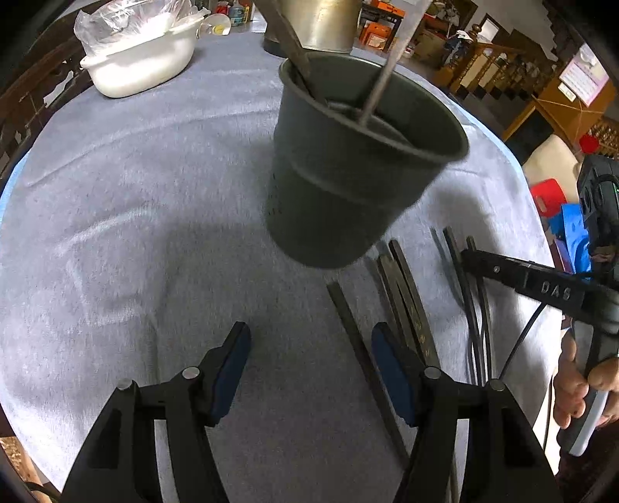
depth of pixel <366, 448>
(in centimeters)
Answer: 11.6 cm
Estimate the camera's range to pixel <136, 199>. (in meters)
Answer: 0.142 m
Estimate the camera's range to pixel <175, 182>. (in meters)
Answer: 0.154 m
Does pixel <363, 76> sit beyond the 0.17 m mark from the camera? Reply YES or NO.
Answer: NO
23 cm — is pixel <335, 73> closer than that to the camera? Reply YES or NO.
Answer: YES
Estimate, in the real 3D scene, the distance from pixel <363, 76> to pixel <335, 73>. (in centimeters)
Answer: 1.6 cm
